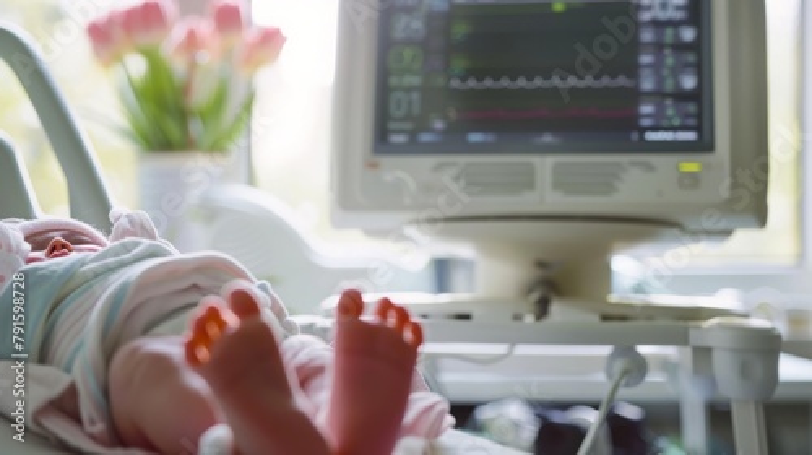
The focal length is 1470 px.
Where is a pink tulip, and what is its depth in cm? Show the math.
Position in the image: (192, 39)
Edges: (168, 51), (213, 28)
Span in the image = sqrt((213 - 168)^2 + (51 - 28)^2) = 51 px
Actual span: about 6.0 cm
Distance from the camera = focal length * actual span / span in the image = 1470 * 6.0 / 51 = 172.9 cm
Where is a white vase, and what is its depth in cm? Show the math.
Position in the image: (181, 184)
Edges: (140, 207), (234, 155)
Span in the image = sqrt((234 - 140)^2 + (207 - 155)^2) = 107 px
Actual span: about 12.3 cm
Distance from the camera = focal length * actual span / span in the image = 1470 * 12.3 / 107 = 169.0 cm
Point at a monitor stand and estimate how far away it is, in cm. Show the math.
Position in the image: (559, 270)
Edges: (432, 234), (734, 312)
Span in the image = sqrt((734 - 432)^2 + (312 - 234)^2) = 312 px
Actual span: about 28.5 cm
Distance from the camera = focal length * actual span / span in the image = 1470 * 28.5 / 312 = 134.3 cm
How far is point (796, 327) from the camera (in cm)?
179.8
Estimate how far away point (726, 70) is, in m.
1.298
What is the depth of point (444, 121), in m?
1.328
